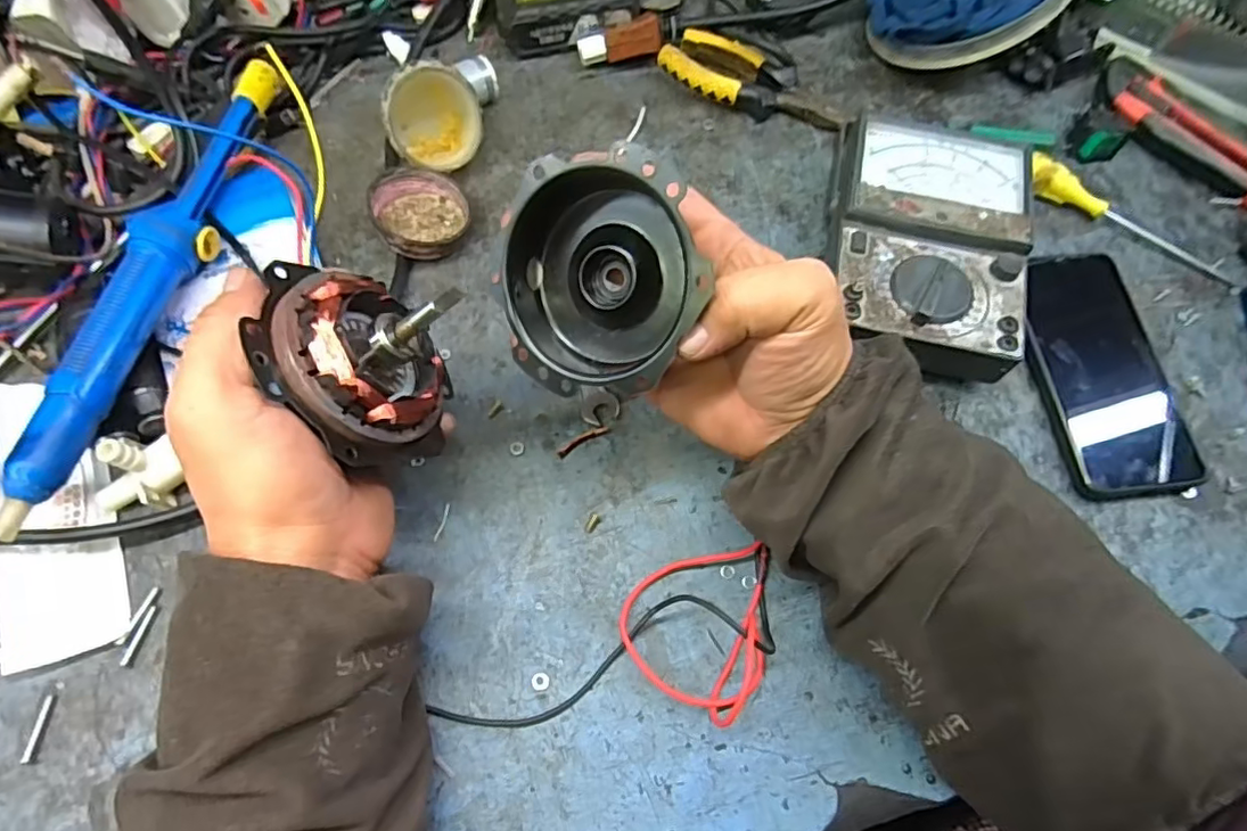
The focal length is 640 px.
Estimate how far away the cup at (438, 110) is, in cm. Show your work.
Edge pixels: (432, 61), (432, 171)
Real size across the view ~ 7.3 cm
Size in the image = 171 - 61 = 110 px
Distance = focal length * real size / size in the image = 640 * 7.3 / 110 = 42.5 cm
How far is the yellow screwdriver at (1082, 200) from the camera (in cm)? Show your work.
Edge pixels: (1031, 169), (1236, 287)
Real size across the view ~ 16.1 cm
Size in the image = sqrt((1236 - 1031)**2 + (287 - 169)**2) = 237 px
Distance = focal length * real size / size in the image = 640 * 16.1 / 237 = 43.5 cm
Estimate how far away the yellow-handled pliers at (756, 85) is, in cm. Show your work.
Edge pixels: (658, 51), (850, 121)
Real size across the view ~ 14.9 cm
Size in the image = sqrt((850 - 658)**2 + (121 - 51)**2) = 204 px
Distance = focal length * real size / size in the image = 640 * 14.9 / 204 = 46.7 cm
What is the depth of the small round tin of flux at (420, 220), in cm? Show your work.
Edge pixels: (370, 214), (471, 214)
Real size across the view ~ 6.6 cm
Size in the image = 471 - 370 = 101 px
Distance = focal length * real size / size in the image = 640 * 6.6 / 101 = 41.8 cm
